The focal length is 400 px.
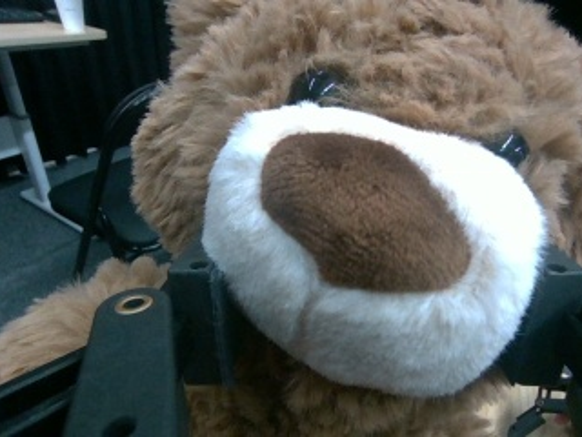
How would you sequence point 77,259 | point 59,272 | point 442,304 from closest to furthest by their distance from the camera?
point 442,304 < point 77,259 < point 59,272

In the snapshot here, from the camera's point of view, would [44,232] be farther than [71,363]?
Yes

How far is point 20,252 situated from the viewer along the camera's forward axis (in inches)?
58.84

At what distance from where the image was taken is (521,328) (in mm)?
73

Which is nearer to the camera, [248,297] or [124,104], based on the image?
[248,297]

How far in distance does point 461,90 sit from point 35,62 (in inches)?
83.54

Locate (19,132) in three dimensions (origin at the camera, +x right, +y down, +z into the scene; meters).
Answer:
(-1.010, -0.322, 1.550)

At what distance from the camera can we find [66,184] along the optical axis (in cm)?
108.0

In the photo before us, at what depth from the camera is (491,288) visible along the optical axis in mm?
63

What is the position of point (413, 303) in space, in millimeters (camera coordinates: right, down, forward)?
(21, 14, 65)

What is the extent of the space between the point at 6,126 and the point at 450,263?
73.73 inches

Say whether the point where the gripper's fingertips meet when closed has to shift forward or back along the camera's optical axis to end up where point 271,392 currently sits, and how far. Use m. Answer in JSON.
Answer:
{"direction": "back", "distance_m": 0.025}

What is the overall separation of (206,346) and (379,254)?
4.0cm

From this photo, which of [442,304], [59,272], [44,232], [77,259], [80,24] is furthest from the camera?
[44,232]

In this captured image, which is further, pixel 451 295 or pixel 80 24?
pixel 80 24

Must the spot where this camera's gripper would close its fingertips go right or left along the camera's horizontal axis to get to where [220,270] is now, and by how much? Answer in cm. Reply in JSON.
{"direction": "left", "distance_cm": 3.2}

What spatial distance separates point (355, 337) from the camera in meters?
0.067

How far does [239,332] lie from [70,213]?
1052 mm

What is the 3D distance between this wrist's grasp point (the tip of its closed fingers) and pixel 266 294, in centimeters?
4.5

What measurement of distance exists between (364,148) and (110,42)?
2.227 m

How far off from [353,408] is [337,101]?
0.211 feet

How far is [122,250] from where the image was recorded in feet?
2.992

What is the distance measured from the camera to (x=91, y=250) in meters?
1.499

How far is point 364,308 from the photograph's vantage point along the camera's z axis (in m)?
0.066

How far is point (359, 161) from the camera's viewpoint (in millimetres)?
71

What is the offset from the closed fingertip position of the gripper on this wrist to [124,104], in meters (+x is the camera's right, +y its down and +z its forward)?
(-0.313, -0.210, 0.615)

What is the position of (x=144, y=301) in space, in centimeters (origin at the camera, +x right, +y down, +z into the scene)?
(-2.7, 1.5, 7.5)
